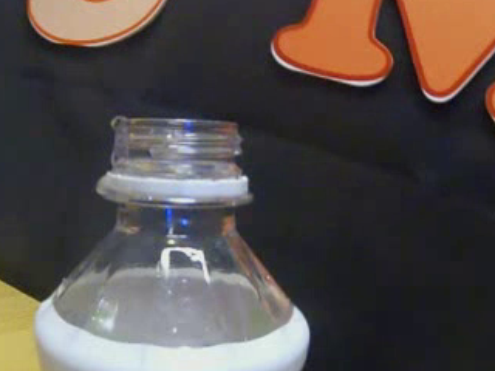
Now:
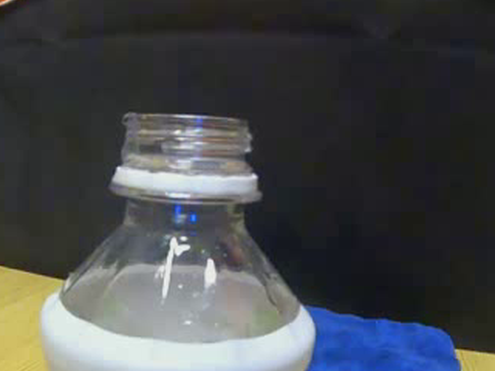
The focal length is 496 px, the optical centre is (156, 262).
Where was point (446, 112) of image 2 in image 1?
[461, 262]
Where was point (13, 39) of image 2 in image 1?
[90, 82]
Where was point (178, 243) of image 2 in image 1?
moved
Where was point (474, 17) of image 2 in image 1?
out of view
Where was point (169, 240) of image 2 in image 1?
moved
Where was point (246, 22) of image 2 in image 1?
[313, 136]
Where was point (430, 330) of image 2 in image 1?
out of view
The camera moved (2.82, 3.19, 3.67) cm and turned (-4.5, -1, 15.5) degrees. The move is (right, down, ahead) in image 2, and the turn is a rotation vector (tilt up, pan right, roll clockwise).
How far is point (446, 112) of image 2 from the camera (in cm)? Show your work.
Same point in image 1: (461, 262)
Lens distortion: too large to triangulate
Depth ≈ 30.9 cm
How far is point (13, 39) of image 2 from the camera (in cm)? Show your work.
Same point in image 1: (90, 82)
Lens distortion: too large to triangulate
Depth ≈ 47.0 cm
